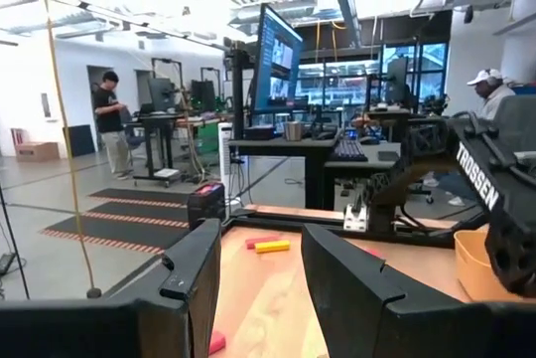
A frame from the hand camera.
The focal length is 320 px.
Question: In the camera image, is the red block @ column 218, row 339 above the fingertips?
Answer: no

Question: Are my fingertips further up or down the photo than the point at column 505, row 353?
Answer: up

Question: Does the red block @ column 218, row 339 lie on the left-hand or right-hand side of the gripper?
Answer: left

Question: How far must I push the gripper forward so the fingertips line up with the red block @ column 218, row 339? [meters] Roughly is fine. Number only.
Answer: 0.24

